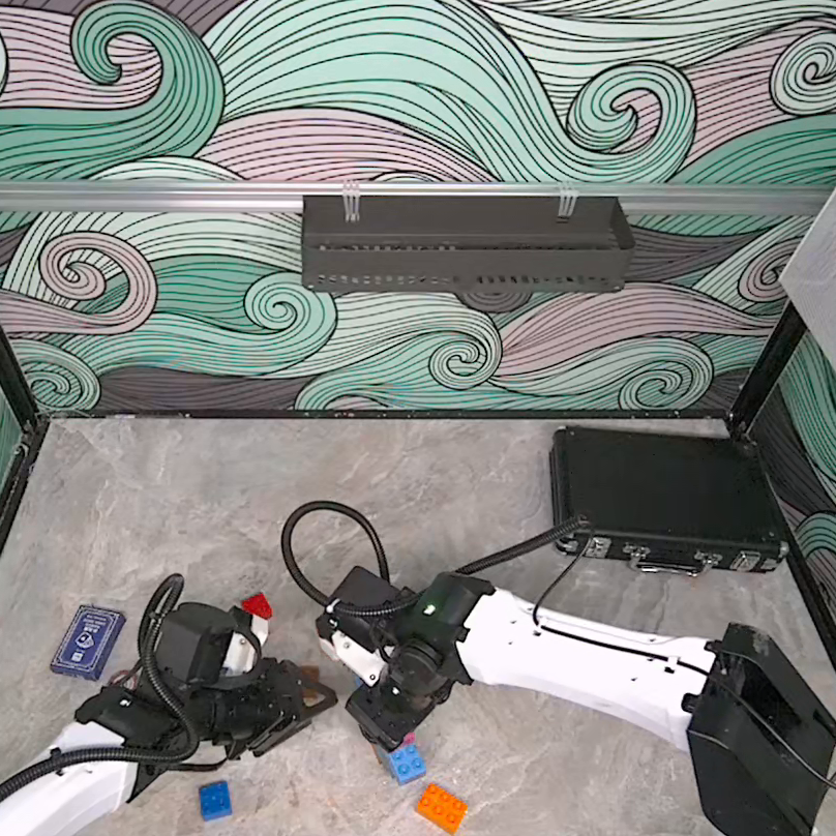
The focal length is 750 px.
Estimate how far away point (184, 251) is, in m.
1.066
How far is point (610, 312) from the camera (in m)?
1.137
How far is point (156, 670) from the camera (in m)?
0.665
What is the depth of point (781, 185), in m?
0.972
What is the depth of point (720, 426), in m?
1.237
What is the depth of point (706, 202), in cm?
97.3
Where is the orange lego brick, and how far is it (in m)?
(436, 804), 0.832 m
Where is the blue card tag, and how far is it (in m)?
(85, 649), 0.945 m
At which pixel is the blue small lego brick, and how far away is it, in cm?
(216, 803), 83.5 cm
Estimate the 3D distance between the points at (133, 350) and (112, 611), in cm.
42.3
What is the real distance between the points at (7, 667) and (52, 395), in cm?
48.3
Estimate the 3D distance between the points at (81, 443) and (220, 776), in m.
0.590
